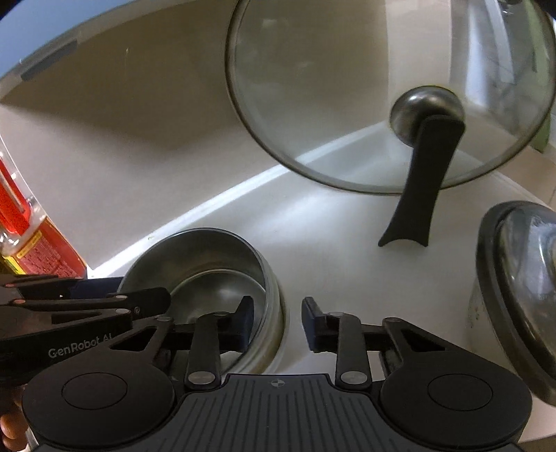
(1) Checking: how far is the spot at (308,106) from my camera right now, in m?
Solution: 0.27 m
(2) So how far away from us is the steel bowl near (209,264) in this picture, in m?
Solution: 0.18 m
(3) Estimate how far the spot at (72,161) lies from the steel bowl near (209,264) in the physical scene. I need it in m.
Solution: 0.15 m
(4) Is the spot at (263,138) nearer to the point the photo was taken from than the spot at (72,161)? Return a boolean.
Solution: false
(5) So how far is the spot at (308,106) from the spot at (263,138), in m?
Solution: 0.07 m
